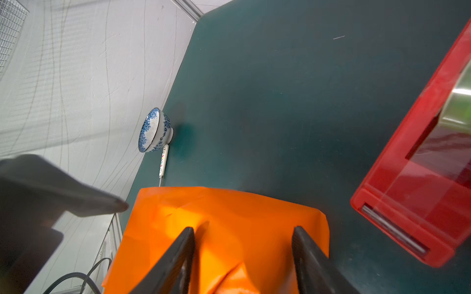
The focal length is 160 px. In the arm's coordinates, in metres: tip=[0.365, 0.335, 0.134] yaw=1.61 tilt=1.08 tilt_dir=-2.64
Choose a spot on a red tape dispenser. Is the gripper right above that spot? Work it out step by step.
Red tape dispenser: at (420, 178)
Where the gripper would land: (240, 235)
Error right in the picture ≈ 0.089 m
Error up in the picture ≈ 0.029 m
Picture right, in the arm's axes = (cos(yaw), sin(yaw)) = (cos(1.61), sin(1.61)) = (-0.039, 0.999)
Picture up, in the arm's axes = (-sin(yaw), cos(yaw)) = (-0.999, -0.039)
Move = error right * picture right + error up * picture up = 0.089 * (-0.039, 0.999) + 0.029 * (-0.999, -0.039) = (-0.032, 0.088) m
Target = tip + move = (0.365, 0.335) + (-0.032, 0.088) = (0.333, 0.423) m
Length of the move = sqrt((-0.032)^2 + 0.088^2) = 0.094 m
Lined up (within 0.02 m)? 0.094 >= 0.02, so no
